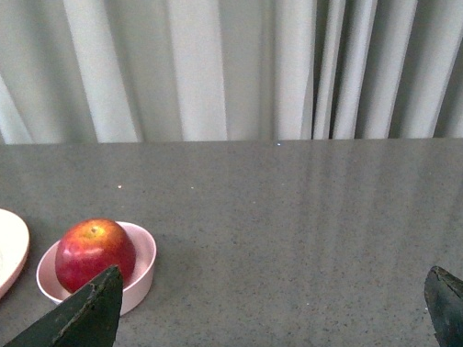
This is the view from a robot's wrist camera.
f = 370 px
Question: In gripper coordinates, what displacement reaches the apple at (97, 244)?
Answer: 151 millimetres left / 151 millimetres down / 207 millimetres forward

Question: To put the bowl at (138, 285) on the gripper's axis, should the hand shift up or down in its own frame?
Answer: down

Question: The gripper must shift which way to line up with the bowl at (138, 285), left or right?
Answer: left

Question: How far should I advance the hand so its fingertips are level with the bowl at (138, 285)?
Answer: 197 millimetres

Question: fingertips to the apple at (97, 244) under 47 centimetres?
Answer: yes

